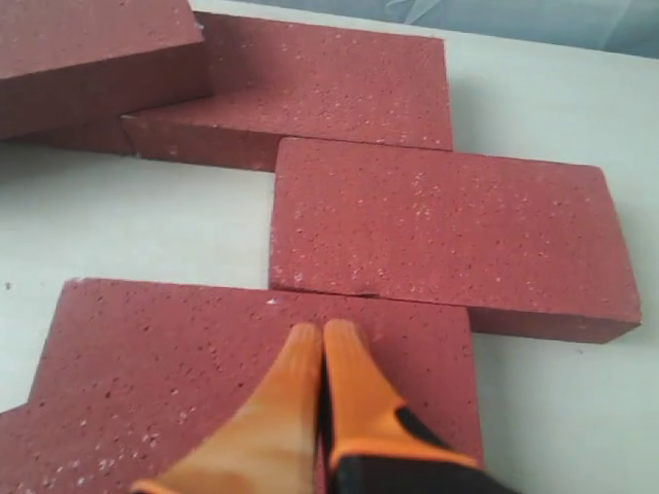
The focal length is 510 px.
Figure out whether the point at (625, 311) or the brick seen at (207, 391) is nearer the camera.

brick seen at (207, 391)

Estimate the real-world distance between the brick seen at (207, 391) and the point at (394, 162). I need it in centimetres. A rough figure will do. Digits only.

20

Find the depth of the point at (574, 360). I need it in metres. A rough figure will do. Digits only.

0.36

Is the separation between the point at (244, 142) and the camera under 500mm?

Yes.

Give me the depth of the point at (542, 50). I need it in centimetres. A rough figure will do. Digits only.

51

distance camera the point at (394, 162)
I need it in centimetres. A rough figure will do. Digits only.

36

